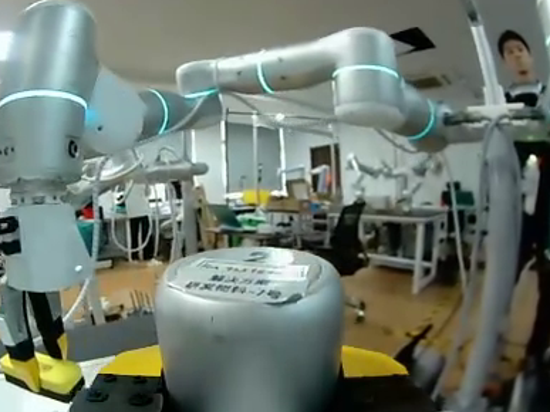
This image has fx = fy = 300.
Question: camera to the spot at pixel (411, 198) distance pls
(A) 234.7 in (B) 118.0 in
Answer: B

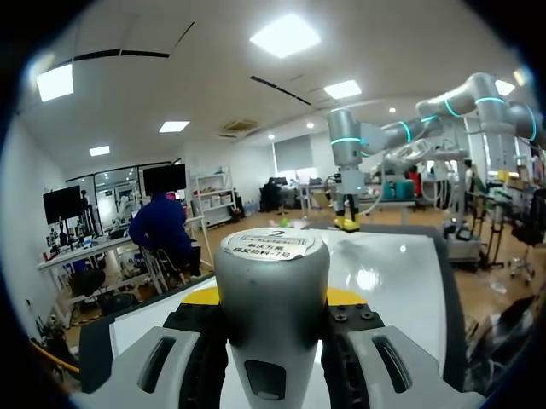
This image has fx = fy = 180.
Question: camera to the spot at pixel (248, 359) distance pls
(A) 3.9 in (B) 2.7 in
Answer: B

